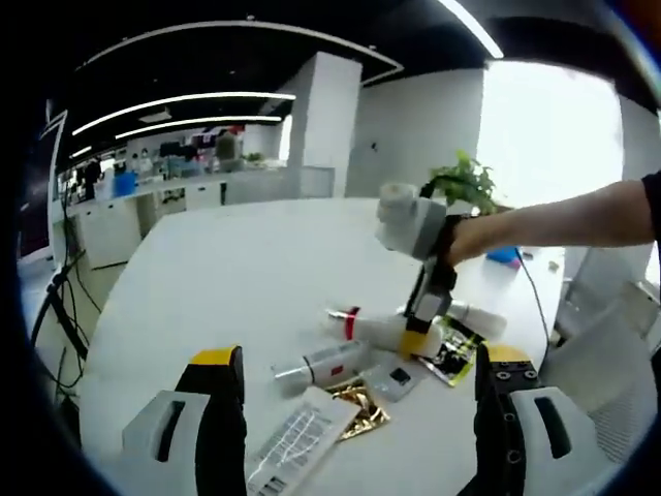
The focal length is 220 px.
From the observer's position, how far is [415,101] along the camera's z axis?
2.32 meters

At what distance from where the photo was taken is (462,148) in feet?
6.75

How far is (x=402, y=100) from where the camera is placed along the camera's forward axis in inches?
97.04

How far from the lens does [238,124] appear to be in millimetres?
4048

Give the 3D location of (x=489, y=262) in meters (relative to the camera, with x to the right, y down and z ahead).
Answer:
(0.429, 0.025, 0.602)

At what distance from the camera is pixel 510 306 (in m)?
0.39

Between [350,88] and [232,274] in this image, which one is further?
[350,88]

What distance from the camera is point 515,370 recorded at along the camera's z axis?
6.7cm

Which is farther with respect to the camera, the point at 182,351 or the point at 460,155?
the point at 460,155

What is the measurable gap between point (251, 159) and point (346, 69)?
11.350ft

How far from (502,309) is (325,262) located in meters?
0.41

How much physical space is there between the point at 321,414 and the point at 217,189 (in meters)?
2.25

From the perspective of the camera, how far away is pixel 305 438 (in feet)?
0.45

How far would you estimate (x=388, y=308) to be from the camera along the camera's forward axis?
1.191ft

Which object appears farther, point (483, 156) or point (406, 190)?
point (483, 156)

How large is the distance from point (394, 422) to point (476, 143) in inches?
101.88

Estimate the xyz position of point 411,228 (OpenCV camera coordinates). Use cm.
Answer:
(5.9, -2.6, 21.6)
